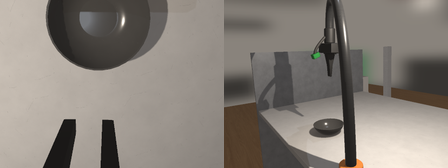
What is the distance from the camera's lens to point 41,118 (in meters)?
0.47

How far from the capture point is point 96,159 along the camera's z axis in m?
0.52

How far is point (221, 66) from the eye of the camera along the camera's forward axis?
1.467 feet

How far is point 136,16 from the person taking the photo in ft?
1.22

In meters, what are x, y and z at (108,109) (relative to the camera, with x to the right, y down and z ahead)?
(-0.008, 0.054, 0.470)

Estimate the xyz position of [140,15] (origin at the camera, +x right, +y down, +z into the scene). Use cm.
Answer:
(4.9, -11.5, 36.4)

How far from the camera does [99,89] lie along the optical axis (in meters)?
0.45

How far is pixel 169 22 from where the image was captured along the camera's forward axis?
1.322 feet

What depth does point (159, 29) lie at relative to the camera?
407 millimetres

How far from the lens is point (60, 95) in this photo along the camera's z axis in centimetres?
45.0

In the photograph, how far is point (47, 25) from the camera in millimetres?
341
